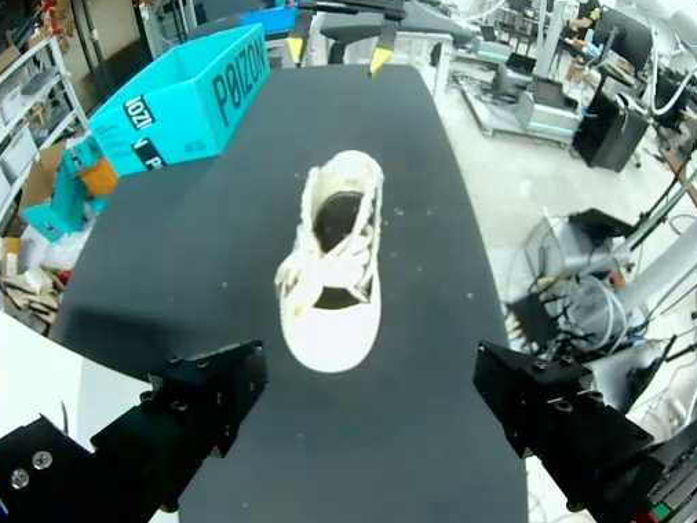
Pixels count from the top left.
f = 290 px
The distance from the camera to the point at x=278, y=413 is 252 millimetres.
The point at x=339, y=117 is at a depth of 507 millimetres.
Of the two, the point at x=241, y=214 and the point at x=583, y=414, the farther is the point at x=241, y=214.
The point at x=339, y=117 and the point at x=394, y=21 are 260 millimetres apart.
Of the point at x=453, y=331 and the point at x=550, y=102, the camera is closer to the point at x=453, y=331.
